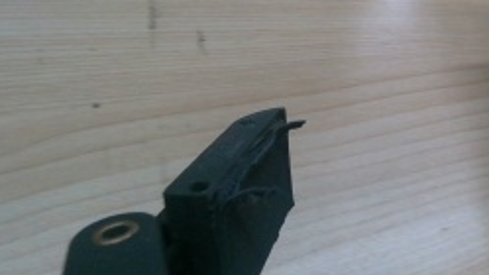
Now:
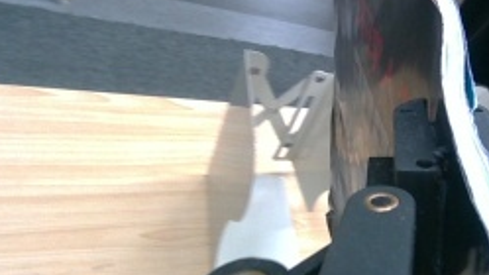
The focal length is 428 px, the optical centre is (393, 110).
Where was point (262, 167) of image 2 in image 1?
out of view
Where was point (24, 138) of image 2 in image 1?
out of view
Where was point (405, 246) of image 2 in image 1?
on the gripper
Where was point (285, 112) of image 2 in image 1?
out of view
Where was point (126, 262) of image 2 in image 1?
out of view
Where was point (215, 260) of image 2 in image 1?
out of view
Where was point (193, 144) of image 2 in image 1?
out of view
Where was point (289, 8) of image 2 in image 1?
out of view
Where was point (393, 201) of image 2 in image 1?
on the gripper
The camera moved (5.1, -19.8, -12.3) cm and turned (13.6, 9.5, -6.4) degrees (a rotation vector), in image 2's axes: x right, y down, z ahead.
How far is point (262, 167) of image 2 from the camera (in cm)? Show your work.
In image 1: out of view, so can't triangulate
Depth by eye ≈ 49.8 cm
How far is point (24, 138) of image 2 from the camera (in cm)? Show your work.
In image 1: out of view, so can't triangulate
Depth by eye ≈ 39.5 cm
